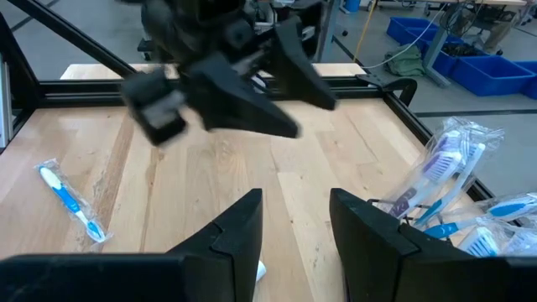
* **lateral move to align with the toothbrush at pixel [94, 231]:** 22.2 cm to the left.
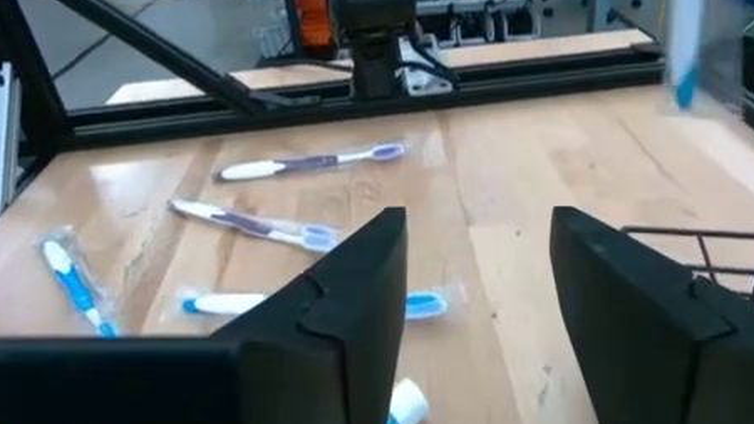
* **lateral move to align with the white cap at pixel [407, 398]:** 2.0 cm to the left.
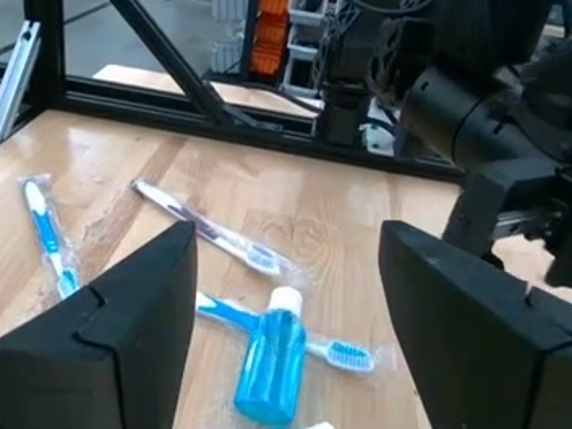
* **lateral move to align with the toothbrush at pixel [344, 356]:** 5.9 cm to the right.
